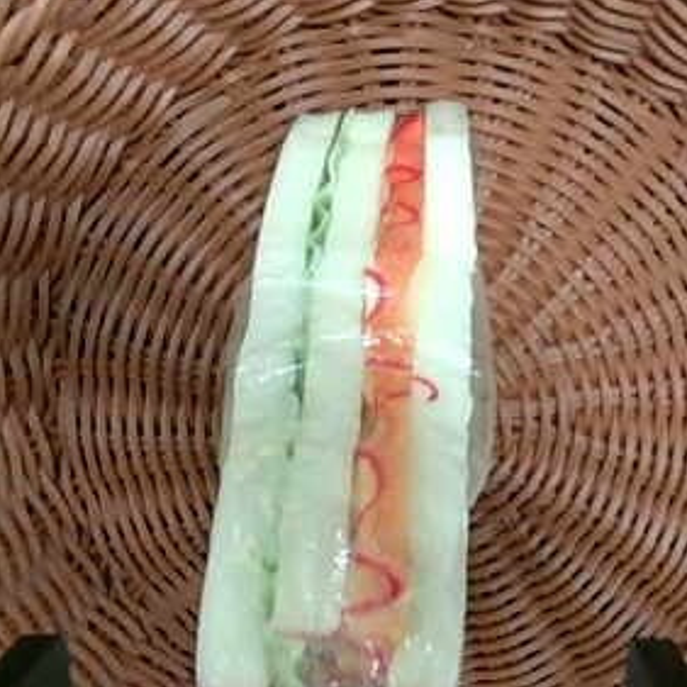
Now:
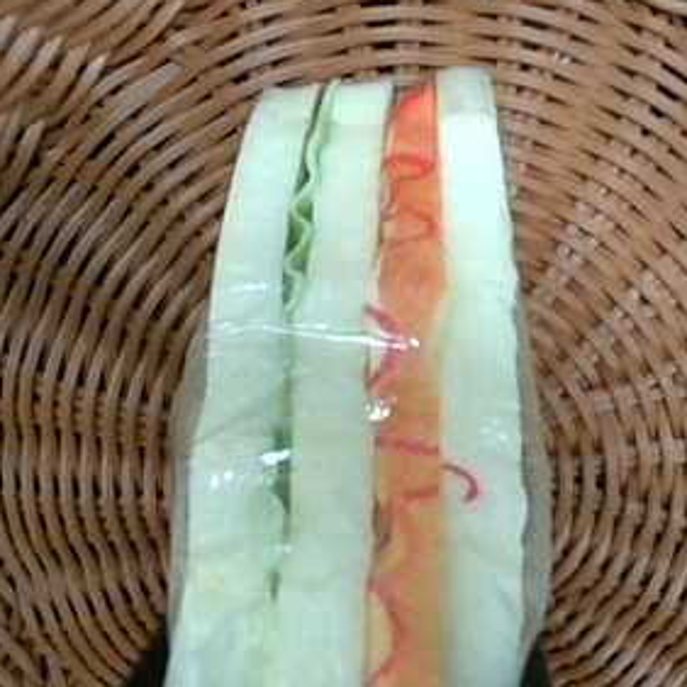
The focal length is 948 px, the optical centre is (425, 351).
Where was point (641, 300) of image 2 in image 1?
[585, 278]
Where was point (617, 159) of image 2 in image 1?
[566, 171]
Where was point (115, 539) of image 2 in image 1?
[171, 469]
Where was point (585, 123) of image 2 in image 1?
[542, 143]
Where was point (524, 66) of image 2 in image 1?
[496, 100]
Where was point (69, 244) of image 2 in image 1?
[141, 233]
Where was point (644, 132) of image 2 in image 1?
[586, 151]
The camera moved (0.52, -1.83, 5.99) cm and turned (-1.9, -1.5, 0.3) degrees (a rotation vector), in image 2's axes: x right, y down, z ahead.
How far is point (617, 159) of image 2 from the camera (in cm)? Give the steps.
In image 1: (566, 171)
Lens distortion: small
With the camera's turn undone = (566, 171) rotated by (1.9, 1.5, -0.3) degrees = (592, 137)
Parallax in x = 592 - 617 = -25 px
Pixels from centre = 592 - 425 = 167 px
Depth = (focal length * move right - pixels from centre * move ahead) / parallax = (948 * 0.52 - 167 * 5.99) / (-25) = (492.96 - 1000.33) / (-25) = -507.37 / (-25) = 20.3 cm
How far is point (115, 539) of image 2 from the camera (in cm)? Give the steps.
In image 1: (171, 469)
Lens distortion: small
With the camera's turn undone = (171, 469) rotated by (1.9, 1.5, -0.3) degrees = (199, 438)
Parallax in y = 438 - 539 = -101 px
Pixels from centre = 438 - 351 = 87 px
Depth = (focal length * move down - pixels from centre * move ahead) / parallax = (948 * (-1.83) - 87 * 5.99) / (-101) = (-1734.84 - 521.13) / (-101) = -2255.97 / (-101) = 22.3 cm
